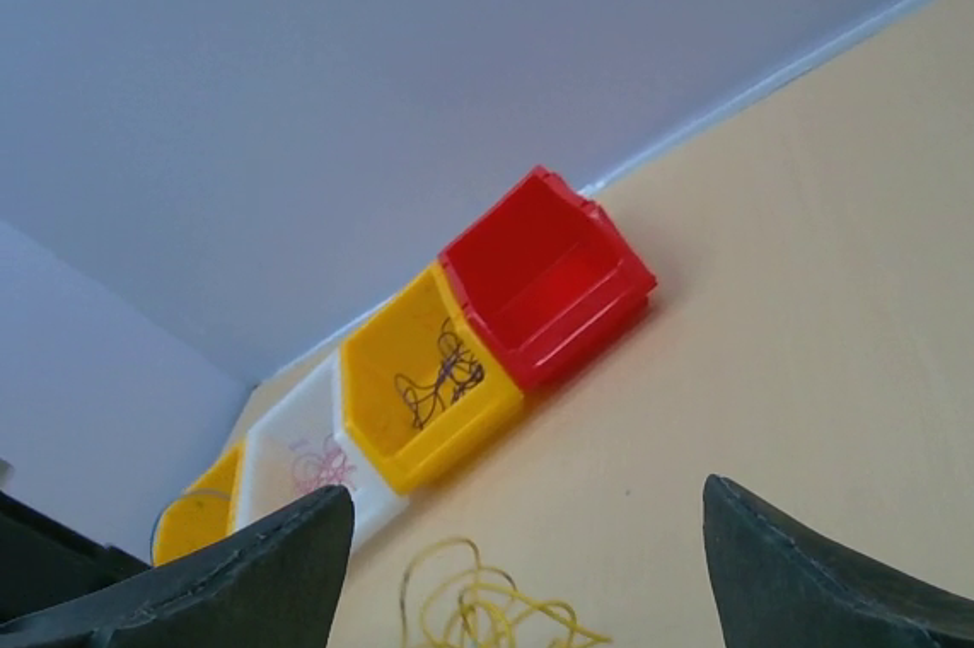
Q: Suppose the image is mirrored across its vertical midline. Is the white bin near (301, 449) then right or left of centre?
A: right
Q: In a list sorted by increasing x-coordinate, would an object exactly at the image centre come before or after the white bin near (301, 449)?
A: after
